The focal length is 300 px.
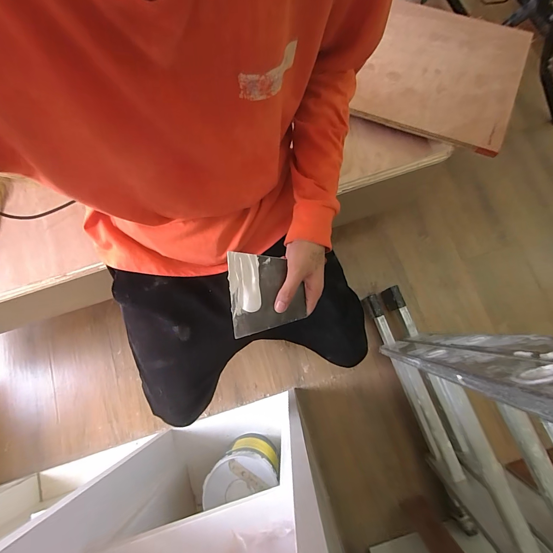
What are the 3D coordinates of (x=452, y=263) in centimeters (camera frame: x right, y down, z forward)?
(57.8, -4.3, 99.7)

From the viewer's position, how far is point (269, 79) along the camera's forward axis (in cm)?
26.3

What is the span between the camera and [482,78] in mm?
614

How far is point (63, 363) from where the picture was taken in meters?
0.981

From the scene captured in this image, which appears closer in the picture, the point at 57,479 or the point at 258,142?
the point at 258,142

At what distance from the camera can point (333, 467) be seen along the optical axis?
0.865 m

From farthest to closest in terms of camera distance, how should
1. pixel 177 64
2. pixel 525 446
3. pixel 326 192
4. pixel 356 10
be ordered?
pixel 525 446
pixel 326 192
pixel 356 10
pixel 177 64

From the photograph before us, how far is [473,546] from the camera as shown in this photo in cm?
74.7

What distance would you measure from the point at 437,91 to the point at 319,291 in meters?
0.537

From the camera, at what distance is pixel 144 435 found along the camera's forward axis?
0.923m

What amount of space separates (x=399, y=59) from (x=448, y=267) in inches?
24.89

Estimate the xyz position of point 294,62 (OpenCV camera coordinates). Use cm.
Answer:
(1.7, -20.7, 29.5)

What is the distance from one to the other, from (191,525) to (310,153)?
23.50 inches

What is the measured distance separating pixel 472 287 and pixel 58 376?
4.466ft

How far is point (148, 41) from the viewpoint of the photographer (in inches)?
7.96

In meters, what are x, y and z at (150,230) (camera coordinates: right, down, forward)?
(-0.189, -0.069, 0.455)

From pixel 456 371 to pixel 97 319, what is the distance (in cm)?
104.2

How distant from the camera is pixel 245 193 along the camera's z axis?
0.416m

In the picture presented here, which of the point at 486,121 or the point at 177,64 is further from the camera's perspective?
the point at 486,121

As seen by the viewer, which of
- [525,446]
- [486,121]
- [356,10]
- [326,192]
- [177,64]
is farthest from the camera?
[486,121]

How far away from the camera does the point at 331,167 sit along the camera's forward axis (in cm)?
37.7

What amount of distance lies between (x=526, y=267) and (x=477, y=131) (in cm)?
59.2

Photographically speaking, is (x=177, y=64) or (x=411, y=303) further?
(x=411, y=303)
